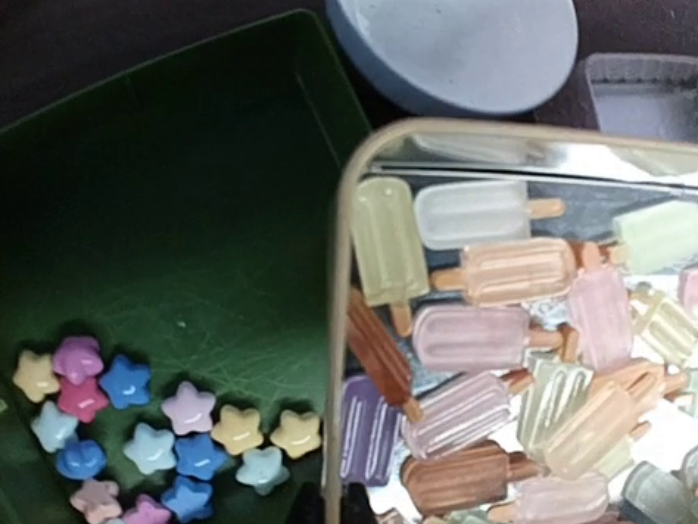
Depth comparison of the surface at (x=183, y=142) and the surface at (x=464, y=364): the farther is the surface at (x=183, y=142).
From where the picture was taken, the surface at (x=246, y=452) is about 209 mm away.
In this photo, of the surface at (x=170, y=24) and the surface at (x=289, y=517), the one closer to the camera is the surface at (x=289, y=517).
